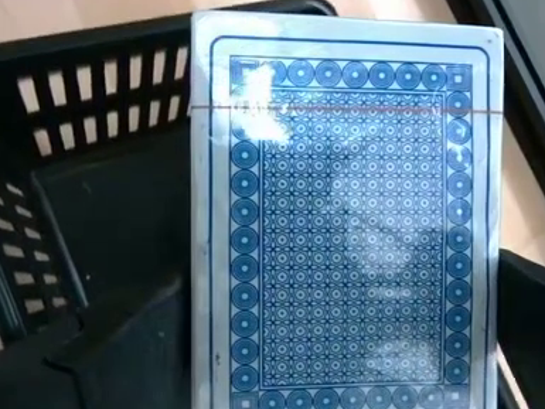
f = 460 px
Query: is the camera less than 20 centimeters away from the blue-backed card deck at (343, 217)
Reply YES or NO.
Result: YES
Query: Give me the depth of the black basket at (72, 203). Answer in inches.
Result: 6.3 inches
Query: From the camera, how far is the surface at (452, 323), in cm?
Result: 9.8 centimeters
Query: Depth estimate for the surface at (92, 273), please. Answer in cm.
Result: 15.8 centimeters
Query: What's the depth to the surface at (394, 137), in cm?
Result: 9.7 centimeters
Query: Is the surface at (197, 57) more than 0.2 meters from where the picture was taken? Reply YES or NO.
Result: NO
